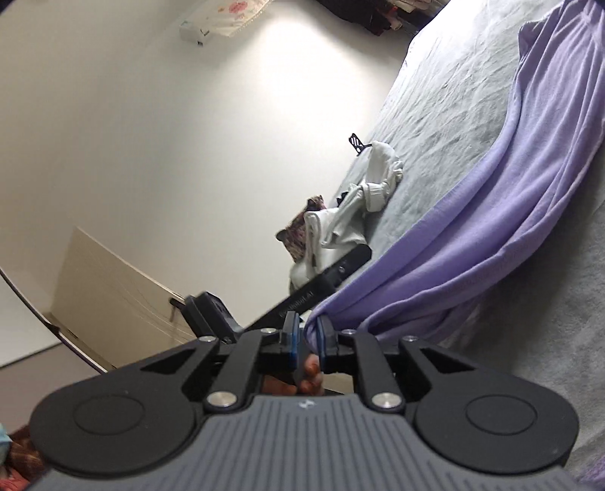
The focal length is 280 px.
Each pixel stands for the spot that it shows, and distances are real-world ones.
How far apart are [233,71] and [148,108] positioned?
0.745 metres

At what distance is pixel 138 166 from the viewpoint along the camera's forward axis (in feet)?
5.747

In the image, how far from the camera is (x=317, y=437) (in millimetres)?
46

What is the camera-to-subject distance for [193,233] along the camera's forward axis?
1.798 m

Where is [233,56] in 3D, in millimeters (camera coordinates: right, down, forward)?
(-594, -1626, 1887)

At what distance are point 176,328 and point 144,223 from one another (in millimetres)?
763

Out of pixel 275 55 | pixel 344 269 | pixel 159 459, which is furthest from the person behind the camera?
pixel 275 55

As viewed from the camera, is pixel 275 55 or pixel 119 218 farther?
pixel 275 55

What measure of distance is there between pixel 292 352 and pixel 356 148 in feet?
3.397

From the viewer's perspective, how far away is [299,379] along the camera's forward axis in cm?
25.6

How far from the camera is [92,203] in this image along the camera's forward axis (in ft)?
5.491

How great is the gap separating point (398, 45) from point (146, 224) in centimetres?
271.2

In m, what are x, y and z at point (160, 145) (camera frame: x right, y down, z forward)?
(-1.066, -0.780, 1.784)

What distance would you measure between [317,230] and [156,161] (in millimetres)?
1763

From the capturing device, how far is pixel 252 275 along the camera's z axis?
6.076ft

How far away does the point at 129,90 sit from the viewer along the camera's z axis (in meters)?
1.760

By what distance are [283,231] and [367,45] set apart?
208.2cm

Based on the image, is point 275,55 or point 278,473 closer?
point 278,473

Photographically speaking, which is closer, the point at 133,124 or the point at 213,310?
the point at 213,310

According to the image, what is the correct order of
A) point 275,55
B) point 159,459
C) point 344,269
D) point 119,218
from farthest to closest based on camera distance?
1. point 275,55
2. point 119,218
3. point 344,269
4. point 159,459

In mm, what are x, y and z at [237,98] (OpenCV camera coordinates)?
(-507, -1160, 1880)

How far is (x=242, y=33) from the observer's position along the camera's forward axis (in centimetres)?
189.8

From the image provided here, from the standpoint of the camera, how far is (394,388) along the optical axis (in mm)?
60
